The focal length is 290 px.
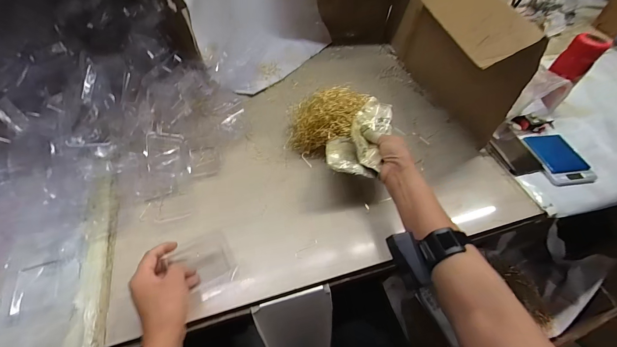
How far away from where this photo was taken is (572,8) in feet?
4.037

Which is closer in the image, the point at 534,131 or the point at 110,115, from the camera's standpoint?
the point at 110,115

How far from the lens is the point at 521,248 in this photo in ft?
3.286

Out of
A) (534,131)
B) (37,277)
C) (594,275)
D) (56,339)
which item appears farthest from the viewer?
(594,275)

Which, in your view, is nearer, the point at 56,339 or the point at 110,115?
the point at 56,339

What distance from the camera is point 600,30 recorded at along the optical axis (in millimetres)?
1222

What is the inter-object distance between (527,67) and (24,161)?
84.2 cm

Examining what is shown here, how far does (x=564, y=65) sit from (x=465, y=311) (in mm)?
737

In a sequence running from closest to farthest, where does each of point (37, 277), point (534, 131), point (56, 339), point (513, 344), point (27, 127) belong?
point (513, 344)
point (56, 339)
point (37, 277)
point (27, 127)
point (534, 131)

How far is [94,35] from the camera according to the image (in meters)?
0.570

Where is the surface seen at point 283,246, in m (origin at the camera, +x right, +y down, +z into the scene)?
(-0.040, 0.118, 0.473)

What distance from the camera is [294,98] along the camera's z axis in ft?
2.389

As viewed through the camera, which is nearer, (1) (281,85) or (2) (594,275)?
(1) (281,85)

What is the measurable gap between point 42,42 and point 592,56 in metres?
1.143

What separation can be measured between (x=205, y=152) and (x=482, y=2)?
59.2cm

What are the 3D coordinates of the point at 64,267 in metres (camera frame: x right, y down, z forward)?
(-0.354, 0.136, 0.423)

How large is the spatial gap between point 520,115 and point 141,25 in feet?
2.991

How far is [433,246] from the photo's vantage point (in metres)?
0.381

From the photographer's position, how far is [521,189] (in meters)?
0.598

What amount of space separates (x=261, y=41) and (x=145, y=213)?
54.7 centimetres

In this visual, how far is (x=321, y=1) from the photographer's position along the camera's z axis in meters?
0.884

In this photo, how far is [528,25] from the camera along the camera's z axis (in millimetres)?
452

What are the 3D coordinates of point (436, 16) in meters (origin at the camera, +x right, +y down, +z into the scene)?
(0.268, -0.330, 0.611)
